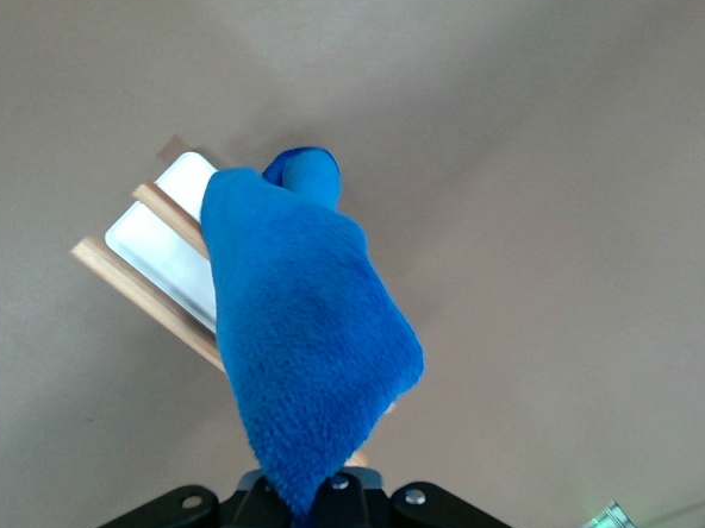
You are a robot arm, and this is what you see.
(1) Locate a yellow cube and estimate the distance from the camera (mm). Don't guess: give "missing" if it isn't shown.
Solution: missing
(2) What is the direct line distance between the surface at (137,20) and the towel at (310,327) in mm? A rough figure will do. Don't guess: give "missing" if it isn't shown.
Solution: 324 millimetres or so.
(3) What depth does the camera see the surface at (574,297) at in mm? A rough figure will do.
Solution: The surface at (574,297) sits about 490 millimetres away.
